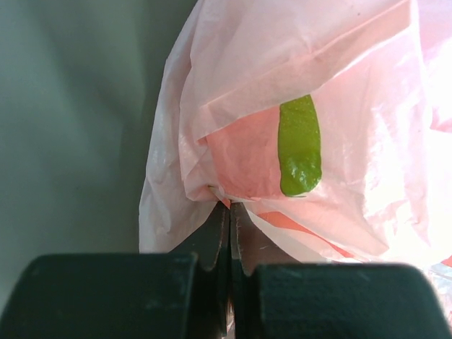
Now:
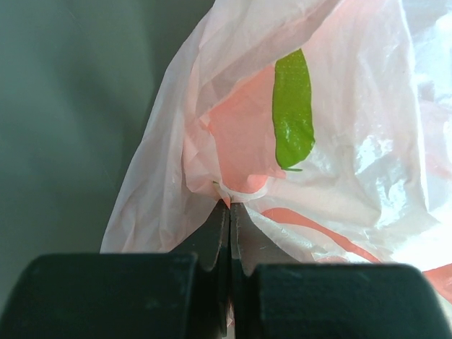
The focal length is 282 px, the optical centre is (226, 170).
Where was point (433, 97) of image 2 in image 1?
out of view
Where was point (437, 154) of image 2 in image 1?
out of view
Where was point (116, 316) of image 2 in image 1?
on the gripper
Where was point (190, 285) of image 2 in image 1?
on the gripper
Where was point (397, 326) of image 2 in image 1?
on the gripper
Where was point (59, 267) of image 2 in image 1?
on the gripper
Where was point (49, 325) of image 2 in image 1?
on the gripper
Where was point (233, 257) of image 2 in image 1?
on the gripper
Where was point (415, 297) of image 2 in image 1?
on the gripper
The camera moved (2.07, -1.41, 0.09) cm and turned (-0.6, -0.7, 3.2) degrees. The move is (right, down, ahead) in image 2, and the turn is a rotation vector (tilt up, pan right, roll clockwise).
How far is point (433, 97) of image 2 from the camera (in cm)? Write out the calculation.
In image 1: out of view, so can't triangulate
Depth ≈ 16.0 cm
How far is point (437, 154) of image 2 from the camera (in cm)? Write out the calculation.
In image 1: out of view, so can't triangulate
Depth ≈ 16.7 cm
